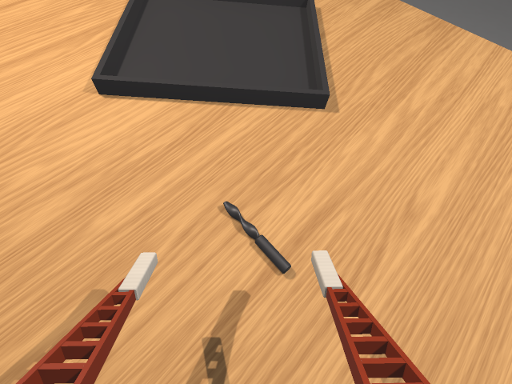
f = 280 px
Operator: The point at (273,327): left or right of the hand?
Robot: right
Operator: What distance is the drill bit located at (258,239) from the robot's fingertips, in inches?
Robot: 2.4 inches
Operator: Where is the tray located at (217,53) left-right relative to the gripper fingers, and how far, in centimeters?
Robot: left by 3.1 centimeters
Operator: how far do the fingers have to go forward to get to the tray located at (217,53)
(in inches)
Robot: 9.8 inches
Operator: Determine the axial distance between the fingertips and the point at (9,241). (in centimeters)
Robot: 5.4 centimeters
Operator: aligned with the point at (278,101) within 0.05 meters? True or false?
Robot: false
